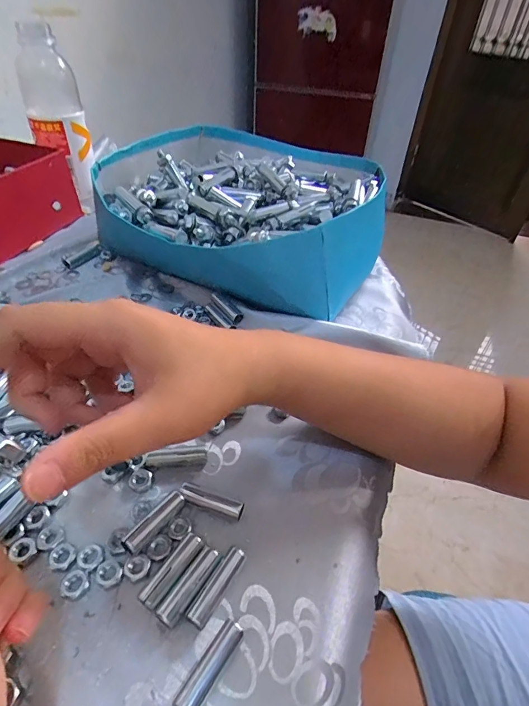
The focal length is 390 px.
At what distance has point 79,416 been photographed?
19.3 centimetres

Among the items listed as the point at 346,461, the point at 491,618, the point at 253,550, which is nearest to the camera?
the point at 253,550

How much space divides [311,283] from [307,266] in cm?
1.7

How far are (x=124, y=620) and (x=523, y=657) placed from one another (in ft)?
0.943

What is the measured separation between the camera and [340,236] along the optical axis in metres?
0.330

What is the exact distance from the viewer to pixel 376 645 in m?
0.285

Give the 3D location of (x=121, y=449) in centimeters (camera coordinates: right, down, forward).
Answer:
(-5.7, 3.8, 15.6)

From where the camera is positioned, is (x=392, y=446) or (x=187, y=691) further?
(x=392, y=446)

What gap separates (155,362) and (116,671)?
14.5 centimetres

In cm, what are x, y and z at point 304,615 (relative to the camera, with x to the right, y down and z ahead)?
(2.0, 13.4, 20.0)

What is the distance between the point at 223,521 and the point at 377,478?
0.359ft

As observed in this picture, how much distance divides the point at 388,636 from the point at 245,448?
0.180 metres

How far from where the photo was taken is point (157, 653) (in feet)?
0.612

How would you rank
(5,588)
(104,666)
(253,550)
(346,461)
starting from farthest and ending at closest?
(346,461) → (253,550) → (104,666) → (5,588)

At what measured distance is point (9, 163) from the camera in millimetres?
491

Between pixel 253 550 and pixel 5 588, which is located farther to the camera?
pixel 253 550

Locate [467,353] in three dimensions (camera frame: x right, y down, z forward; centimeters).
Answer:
(77.5, 0.1, 149.5)

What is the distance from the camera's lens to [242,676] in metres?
0.182

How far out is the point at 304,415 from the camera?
0.790 feet

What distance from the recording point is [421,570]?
3.156 ft

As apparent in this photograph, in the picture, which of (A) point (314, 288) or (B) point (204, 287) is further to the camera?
(B) point (204, 287)

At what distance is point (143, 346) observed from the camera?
16.8 cm

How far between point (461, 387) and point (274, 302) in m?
0.166
